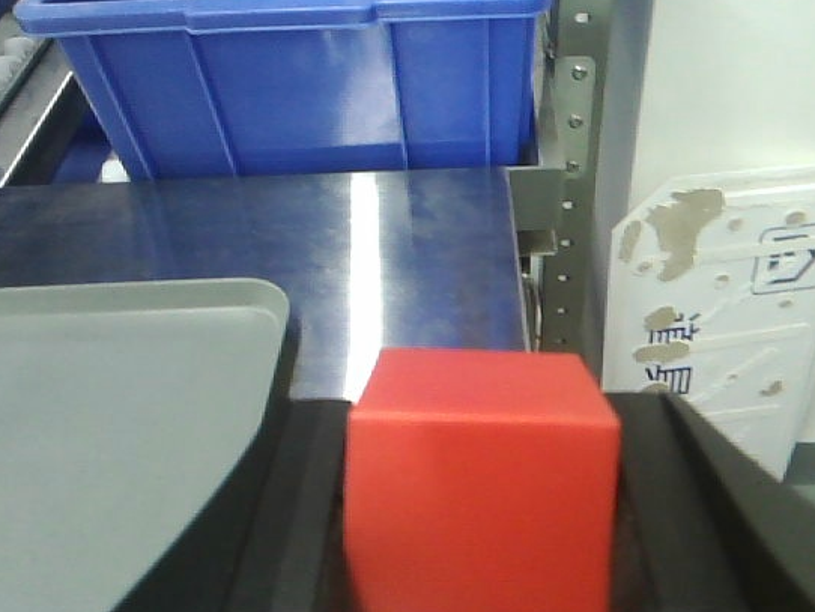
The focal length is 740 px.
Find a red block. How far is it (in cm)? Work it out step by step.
Location: (477, 495)
Opposite edges: (343, 488), (618, 488)
Apparent size = 618 - 343 = 275 px
Physical size ~ 3.3 cm
Distance = focal length * physical size / apparent size = 740 * 3.3 / 275 = 8.9 cm
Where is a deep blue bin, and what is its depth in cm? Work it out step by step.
Location: (309, 44)
Opposite edges: (60, 43), (536, 43)
Apparent size = 536 - 60 = 476 px
Physical size ~ 32.0 cm
Distance = focal length * physical size / apparent size = 740 * 32.0 / 476 = 49.7 cm
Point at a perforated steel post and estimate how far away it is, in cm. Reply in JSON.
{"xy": [573, 134], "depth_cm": 73.0}
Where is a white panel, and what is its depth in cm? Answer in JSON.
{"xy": [745, 298], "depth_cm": 95.8}
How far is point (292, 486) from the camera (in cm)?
8.9
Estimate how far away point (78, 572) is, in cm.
33.1
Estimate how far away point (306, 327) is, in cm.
44.5
